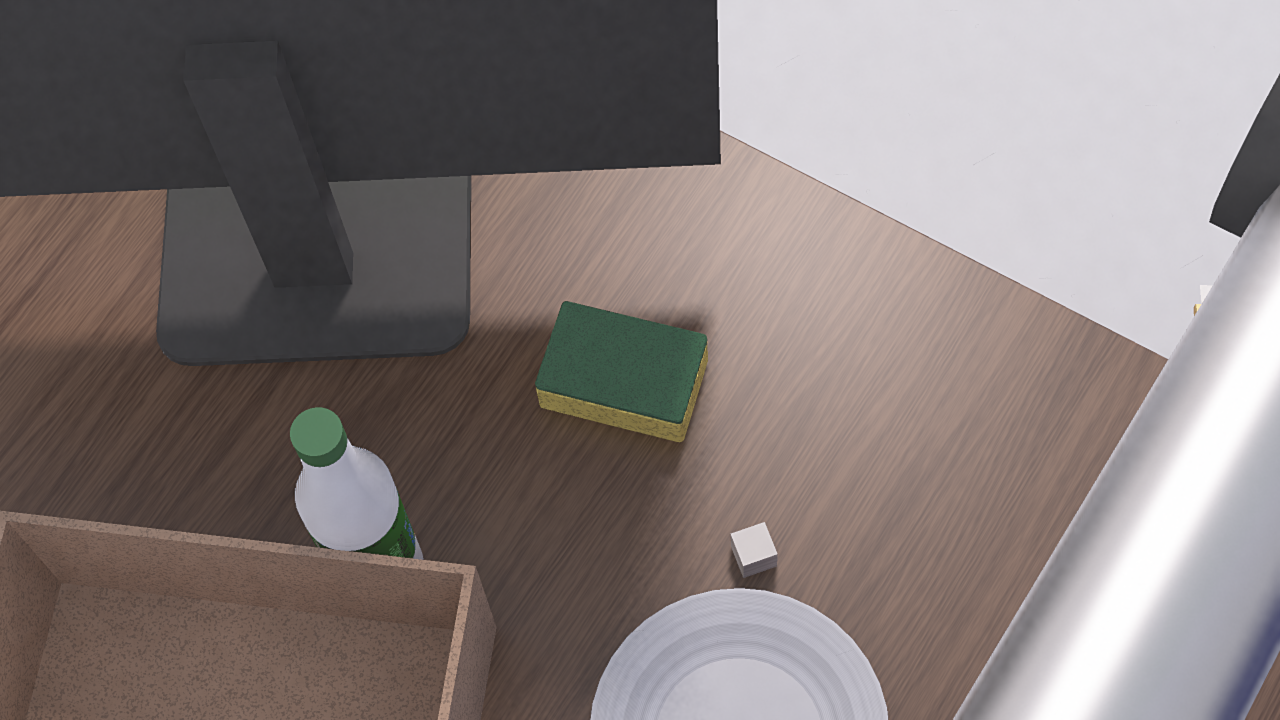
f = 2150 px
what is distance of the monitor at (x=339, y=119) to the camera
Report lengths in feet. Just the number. 4.5
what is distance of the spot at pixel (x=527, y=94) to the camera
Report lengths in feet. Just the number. 4.4
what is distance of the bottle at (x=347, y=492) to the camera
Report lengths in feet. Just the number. 4.2
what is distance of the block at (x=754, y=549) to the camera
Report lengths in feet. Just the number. 4.6
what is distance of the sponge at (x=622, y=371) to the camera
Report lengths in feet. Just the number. 4.7
